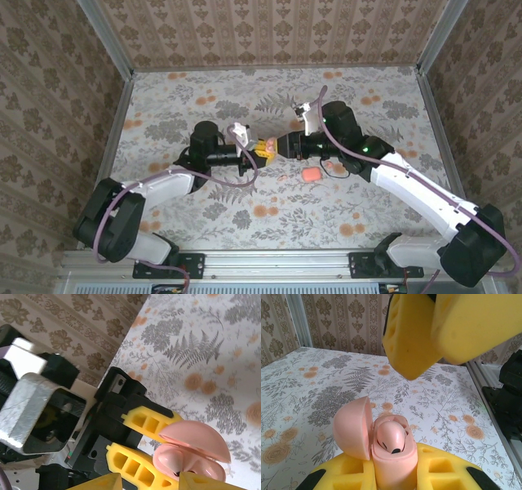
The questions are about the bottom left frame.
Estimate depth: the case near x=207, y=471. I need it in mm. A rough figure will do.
117

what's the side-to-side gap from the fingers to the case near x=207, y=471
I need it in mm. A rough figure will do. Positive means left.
-36

